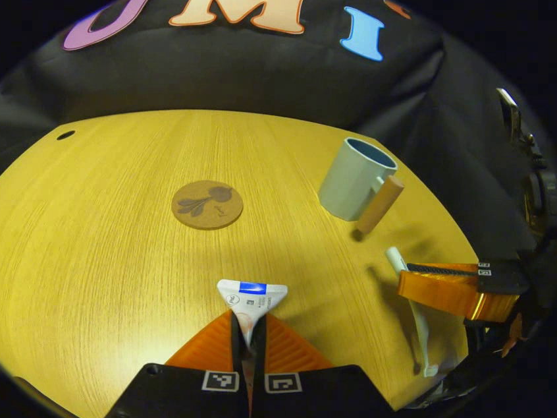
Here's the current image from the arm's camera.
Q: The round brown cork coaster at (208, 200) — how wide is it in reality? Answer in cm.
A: roughly 8.0 cm
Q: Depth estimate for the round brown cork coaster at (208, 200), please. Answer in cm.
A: roughly 22.9 cm
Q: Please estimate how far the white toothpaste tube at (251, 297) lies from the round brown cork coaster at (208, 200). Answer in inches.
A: roughly 5.4 in
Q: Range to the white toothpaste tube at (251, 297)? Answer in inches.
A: roughly 5.4 in
